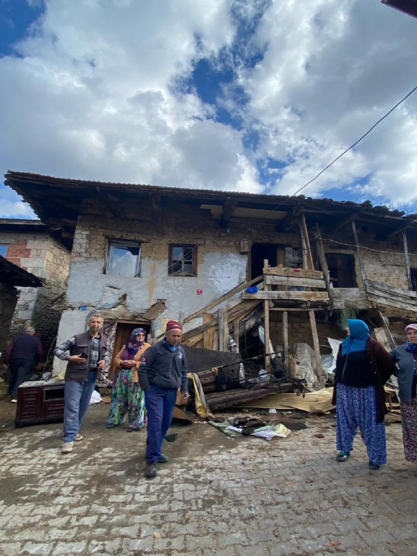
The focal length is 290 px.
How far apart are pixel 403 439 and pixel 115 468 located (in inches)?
133

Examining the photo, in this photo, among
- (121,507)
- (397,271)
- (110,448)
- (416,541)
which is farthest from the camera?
(397,271)

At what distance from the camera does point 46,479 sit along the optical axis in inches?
121

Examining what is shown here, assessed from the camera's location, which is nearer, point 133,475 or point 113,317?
point 133,475

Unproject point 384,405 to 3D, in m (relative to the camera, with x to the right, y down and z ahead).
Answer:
(2.01, 1.45, 3.28)

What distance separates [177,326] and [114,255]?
6.28 m

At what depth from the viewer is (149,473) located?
3109 millimetres

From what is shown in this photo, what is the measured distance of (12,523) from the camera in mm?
2377

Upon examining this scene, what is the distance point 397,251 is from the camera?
10945 millimetres

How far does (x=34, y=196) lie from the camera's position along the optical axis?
8680mm

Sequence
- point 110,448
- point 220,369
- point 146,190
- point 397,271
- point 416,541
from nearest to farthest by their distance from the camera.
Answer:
point 416,541, point 110,448, point 220,369, point 146,190, point 397,271

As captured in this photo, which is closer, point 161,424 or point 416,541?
point 416,541

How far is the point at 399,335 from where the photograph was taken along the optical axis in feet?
32.1

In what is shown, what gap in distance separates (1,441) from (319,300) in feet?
25.8

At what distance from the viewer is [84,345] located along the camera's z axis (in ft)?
13.6

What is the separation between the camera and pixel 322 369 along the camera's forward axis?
8086 mm

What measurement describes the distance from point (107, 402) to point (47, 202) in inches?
249

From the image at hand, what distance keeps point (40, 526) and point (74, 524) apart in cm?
27

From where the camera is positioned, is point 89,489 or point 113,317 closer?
point 89,489

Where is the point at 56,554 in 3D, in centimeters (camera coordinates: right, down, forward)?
(-109, 198, 205)

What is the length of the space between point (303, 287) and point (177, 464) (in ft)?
22.9

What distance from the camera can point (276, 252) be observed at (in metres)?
10.4

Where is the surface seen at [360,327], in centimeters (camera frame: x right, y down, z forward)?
(184, 60, 347)
